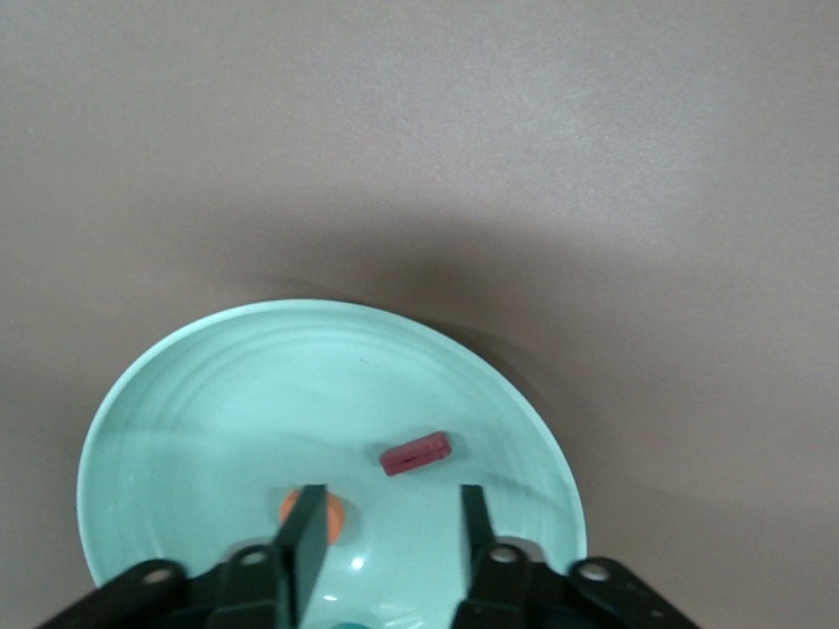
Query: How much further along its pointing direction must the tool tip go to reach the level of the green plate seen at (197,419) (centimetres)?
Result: 4.2 cm
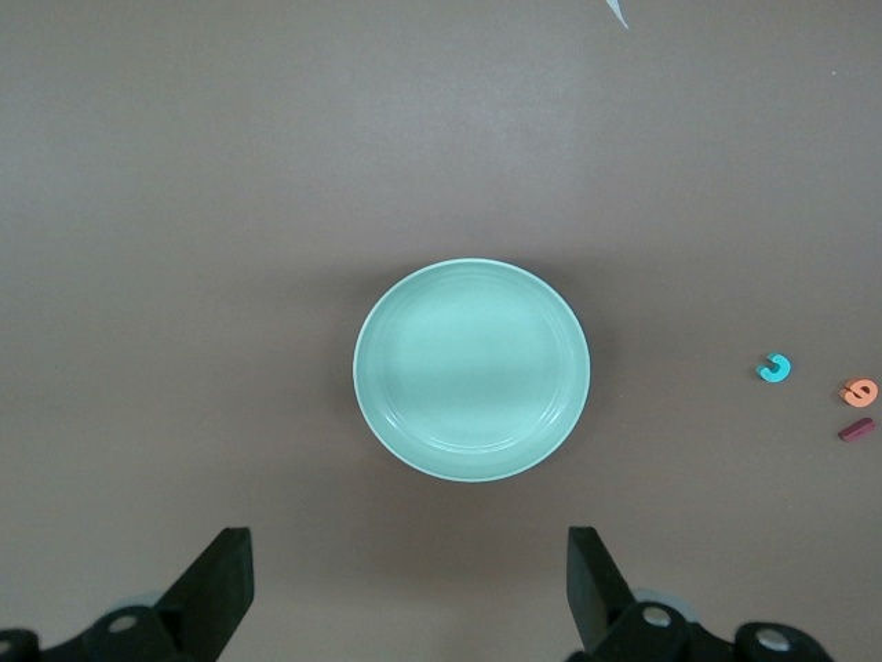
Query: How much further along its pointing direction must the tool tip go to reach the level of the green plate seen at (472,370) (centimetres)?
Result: 30.5 cm
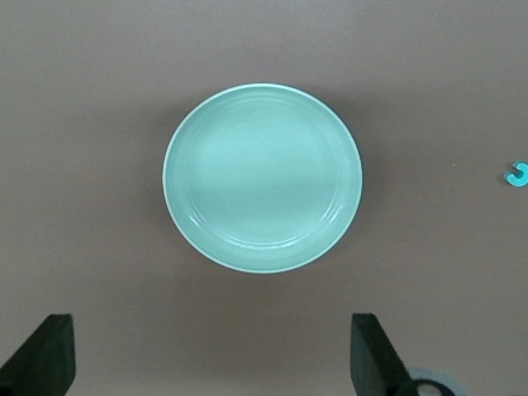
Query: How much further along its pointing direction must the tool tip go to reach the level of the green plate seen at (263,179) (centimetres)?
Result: 32.4 cm
